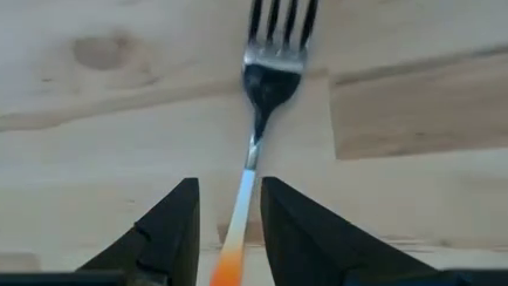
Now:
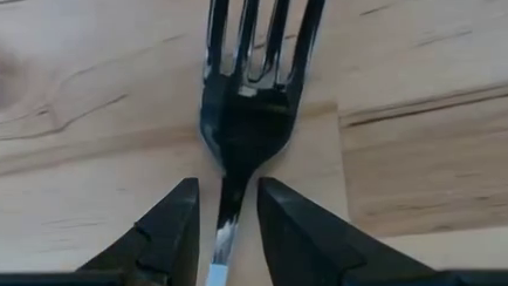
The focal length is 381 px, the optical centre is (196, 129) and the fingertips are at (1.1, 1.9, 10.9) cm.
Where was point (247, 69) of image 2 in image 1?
[272, 46]
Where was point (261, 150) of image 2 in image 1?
[279, 96]
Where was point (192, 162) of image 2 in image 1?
[237, 103]
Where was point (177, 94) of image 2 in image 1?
[229, 60]
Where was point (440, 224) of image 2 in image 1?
[393, 150]
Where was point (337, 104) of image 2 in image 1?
[328, 71]
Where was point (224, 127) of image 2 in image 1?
[257, 80]
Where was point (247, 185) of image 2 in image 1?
[269, 117]
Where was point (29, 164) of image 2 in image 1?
[131, 104]
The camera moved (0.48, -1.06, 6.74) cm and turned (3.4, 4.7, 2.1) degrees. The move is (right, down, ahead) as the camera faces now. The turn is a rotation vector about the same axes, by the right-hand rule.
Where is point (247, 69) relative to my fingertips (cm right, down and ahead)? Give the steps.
In image 1: (272, 46)
Lens distortion: small
With the camera's turn undone = (272, 46) rotated by (-3.4, -4.7, -2.1) degrees = (237, 68)
Parallax in x = 237 - 247 = -10 px
Pixels from centre = 237 - 196 = 41 px
Depth = (focal length * move right - pixels from centre * move ahead) / parallax = (381 * 0.48 - 41 * 6.74) / (-10) = (182.88 - 276.34) / (-10) = -93.46 / (-10) = 9.3 cm
Right of the camera = (x - centre x) * depth / focal length = (247 - 196) * 9.3 / 381 = 1.2 cm
Down from the camera = (y - centre y) * depth / focal length = (69 - 129) * 9.3 / 381 = -1.5 cm
From the fingertips = (right, down, depth) - fingertips = (1.2, -1.5, 9.3) - (1.1, 1.9, 10.9) = (0.1, -3.4, -1.6) cm
If I closed now, would that point be between the fingertips? no
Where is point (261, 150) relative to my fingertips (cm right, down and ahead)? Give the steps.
In image 1: (279, 96)
Lens distortion: small
With the camera's turn undone = (279, 96) rotated by (-3.4, -4.7, -2.1) degrees = (246, 117)
Parallax in y = 117 - 150 = -33 px
Pixels from centre = 117 - 129 = -12 px
Depth = (focal length * move down - pixels from centre * move ahead) / parallax = (381 * (-1.06) - (-12) * 6.74) / (-33) = (-403.86 - (-80.88)) / (-33) = -322.98 / (-33) = 9.8 cm
Right of the camera = (x - centre x) * depth / focal length = (261 - 196) * 9.8 / 381 = 1.7 cm
Down from the camera = (y - centre y) * depth / focal length = (150 - 129) * 9.8 / 381 = 0.5 cm
From the fingertips = (right, down, depth) - fingertips = (1.7, 0.5, 9.8) - (1.1, 1.9, 10.9) = (0.6, -1.4, -1.1) cm
If I closed now, would that point be between the fingertips? maybe
